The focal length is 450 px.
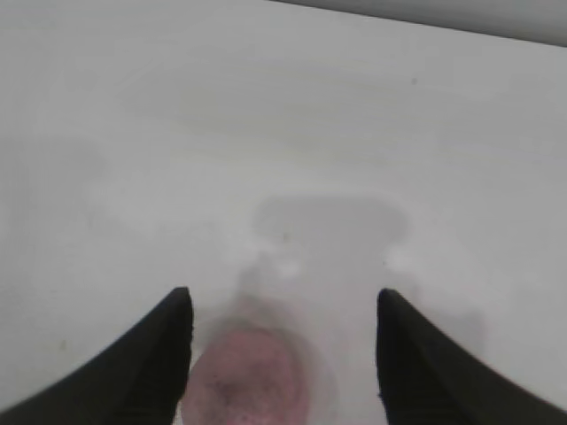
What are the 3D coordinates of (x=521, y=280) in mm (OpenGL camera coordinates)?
(119, -39, -231)

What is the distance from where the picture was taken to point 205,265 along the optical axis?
0.250 metres

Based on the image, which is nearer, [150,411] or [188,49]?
[150,411]

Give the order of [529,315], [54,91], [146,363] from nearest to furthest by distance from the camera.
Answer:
[146,363], [529,315], [54,91]

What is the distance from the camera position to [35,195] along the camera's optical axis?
266mm

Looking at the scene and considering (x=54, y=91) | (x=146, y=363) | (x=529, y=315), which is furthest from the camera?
(x=54, y=91)

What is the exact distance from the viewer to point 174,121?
0.263 meters

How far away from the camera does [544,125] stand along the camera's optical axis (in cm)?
24.1

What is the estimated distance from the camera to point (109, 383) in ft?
0.250

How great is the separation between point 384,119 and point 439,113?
0.097ft

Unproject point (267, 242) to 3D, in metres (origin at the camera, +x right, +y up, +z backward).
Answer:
(-0.011, -0.022, -0.248)

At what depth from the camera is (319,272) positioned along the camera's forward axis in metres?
0.243

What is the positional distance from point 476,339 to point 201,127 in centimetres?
18.5

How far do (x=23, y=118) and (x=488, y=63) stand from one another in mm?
269

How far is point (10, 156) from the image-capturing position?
0.271 m

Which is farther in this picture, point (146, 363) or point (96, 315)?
point (96, 315)

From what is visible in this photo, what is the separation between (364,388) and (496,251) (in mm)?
97

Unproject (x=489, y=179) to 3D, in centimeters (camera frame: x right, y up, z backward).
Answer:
(10.6, 1.2, -24.0)

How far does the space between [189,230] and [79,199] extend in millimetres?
68

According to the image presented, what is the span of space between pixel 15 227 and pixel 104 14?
0.137m

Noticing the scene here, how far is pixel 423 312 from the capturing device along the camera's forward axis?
0.234 meters

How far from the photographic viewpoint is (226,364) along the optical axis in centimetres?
21.3

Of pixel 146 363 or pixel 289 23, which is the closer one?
pixel 146 363
